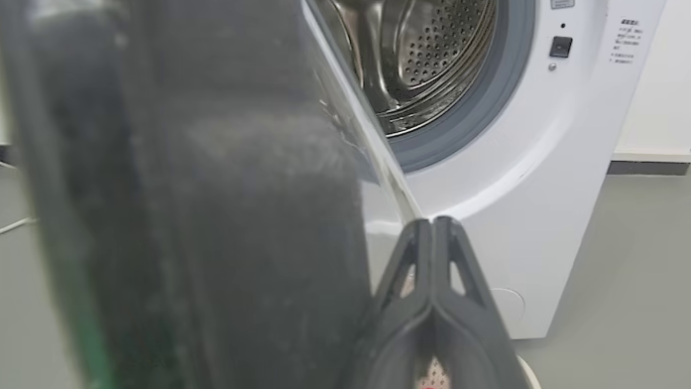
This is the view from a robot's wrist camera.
depth from camera for the spot at pixel (650, 225)
Round it. Tell me briefly.
Answer:
1.05 m, roughly.
Please identify which of the spot at pixel (661, 184) and the spot at pixel (686, 318) is nearest the camera. Tell me briefly.
Answer:
The spot at pixel (686, 318) is closer.
Do you think the spot at pixel (610, 188) or the spot at pixel (634, 320) is closer to the camera? Tell me briefly.
Answer:
The spot at pixel (634, 320) is in front.
Let me know the depth of the spot at pixel (632, 0). Round it. Tell me briefly.
Answer:
0.45 m from the camera.
